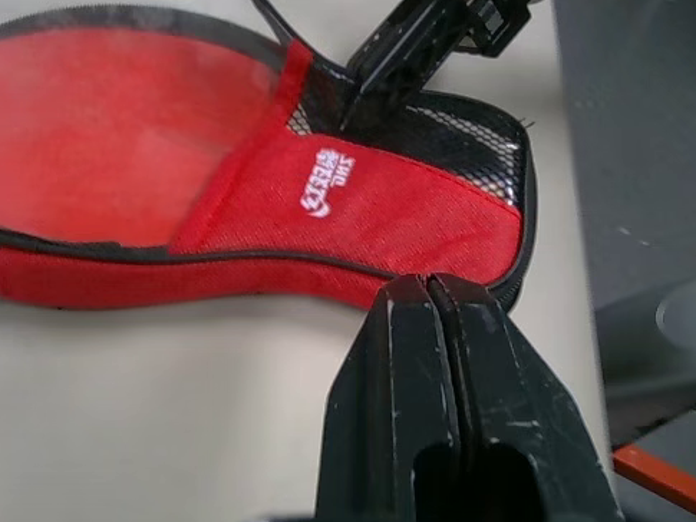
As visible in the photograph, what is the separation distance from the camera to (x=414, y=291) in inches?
3.27

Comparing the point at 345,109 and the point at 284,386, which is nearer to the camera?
the point at 284,386

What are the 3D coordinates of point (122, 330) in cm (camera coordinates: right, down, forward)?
(-7.5, 2.3, 19.4)

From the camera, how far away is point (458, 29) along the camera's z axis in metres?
0.237

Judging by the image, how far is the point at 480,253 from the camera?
0.212 m

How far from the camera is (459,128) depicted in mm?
251

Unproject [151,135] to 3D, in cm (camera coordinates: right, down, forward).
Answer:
(-8.2, -5.2, 23.7)

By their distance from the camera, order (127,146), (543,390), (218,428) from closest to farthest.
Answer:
(543,390), (218,428), (127,146)

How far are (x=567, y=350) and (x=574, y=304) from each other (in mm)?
23

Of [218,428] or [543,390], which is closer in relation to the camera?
[543,390]

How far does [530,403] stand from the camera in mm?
63

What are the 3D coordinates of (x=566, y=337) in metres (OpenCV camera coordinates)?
(0.084, 0.030, 0.215)

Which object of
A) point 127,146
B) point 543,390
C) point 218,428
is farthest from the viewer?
point 127,146

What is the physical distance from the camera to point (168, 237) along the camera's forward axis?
0.204 m

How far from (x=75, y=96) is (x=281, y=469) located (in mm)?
178

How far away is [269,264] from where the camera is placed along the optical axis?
20.1cm

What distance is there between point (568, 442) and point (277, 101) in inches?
8.77

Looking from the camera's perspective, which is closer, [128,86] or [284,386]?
[284,386]

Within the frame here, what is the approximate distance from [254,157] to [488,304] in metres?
0.172

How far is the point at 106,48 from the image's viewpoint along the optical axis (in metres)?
0.258

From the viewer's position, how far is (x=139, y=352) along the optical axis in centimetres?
19.0

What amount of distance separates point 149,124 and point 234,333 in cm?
10.3
